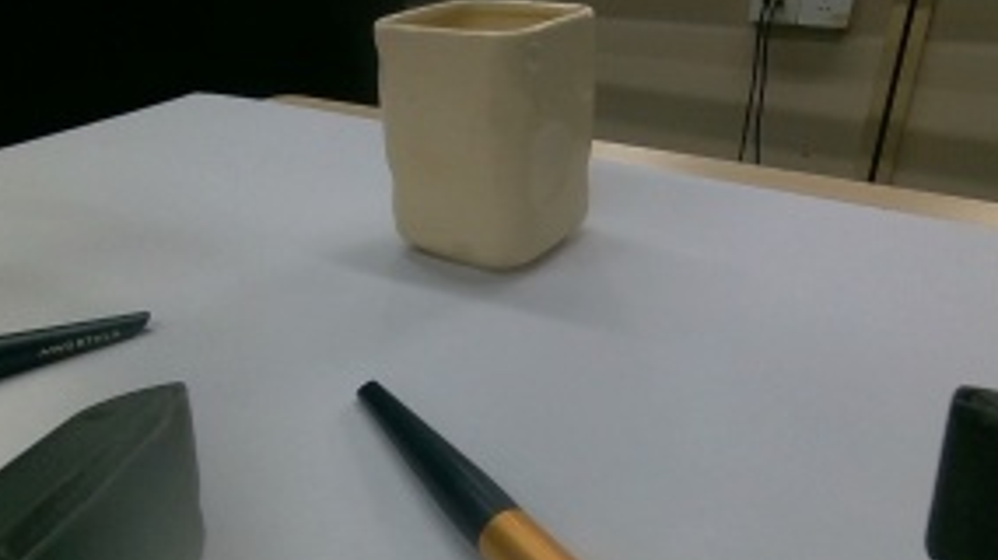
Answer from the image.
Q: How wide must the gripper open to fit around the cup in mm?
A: around 95 mm
